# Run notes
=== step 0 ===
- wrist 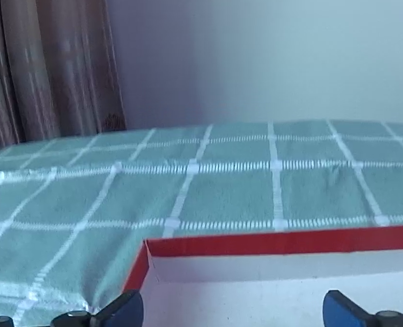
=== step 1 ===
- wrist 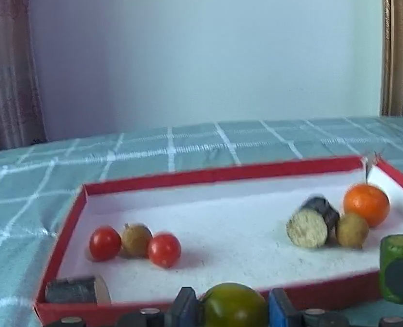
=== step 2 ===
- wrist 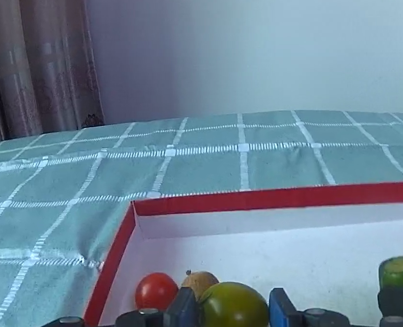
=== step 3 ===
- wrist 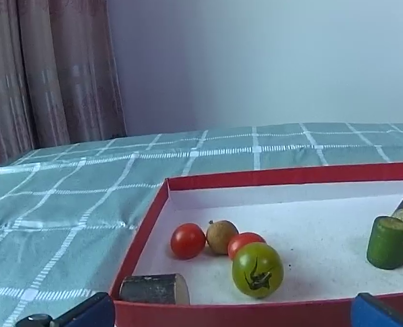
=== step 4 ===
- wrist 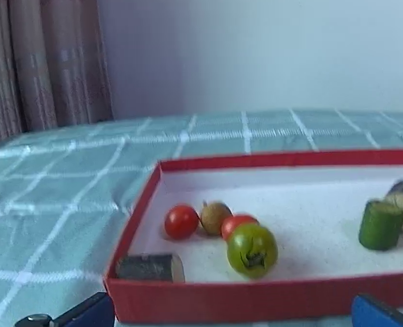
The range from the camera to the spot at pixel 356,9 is 100.5 centimeters.
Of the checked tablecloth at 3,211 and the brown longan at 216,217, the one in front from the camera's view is the brown longan.
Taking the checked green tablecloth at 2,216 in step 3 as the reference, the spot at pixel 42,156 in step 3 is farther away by 28.2 centimeters.
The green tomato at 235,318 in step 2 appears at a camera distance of 13.5 centimeters.
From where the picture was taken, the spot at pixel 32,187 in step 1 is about 45.4 centimeters away.
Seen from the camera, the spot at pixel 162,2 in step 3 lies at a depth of 122.4 centimeters.
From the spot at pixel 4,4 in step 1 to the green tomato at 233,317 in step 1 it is 137.3 centimeters.
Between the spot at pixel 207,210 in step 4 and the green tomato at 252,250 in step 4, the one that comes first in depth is the green tomato at 252,250 in step 4.
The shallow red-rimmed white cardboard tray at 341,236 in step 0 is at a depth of 21.6 centimeters.
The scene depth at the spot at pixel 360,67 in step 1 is 109.8 centimeters.
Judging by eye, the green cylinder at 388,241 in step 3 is 22.6 centimeters from the camera.
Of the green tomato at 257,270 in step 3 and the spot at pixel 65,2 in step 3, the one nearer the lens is the green tomato at 257,270 in step 3.
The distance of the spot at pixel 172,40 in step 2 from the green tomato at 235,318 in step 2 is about 112.9 centimeters.
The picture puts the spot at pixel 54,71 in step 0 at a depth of 106.0 centimeters.
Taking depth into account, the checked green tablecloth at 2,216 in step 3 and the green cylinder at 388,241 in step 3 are 42.1 centimeters apart.
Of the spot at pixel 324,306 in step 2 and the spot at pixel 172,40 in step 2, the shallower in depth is the spot at pixel 324,306 in step 2.
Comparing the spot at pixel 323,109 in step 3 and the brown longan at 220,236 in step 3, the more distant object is the spot at pixel 323,109 in step 3.
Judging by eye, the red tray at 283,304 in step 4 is 17.9 centimeters from the camera.
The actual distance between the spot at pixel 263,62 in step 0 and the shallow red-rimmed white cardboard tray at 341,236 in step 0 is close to 91.7 centimeters.
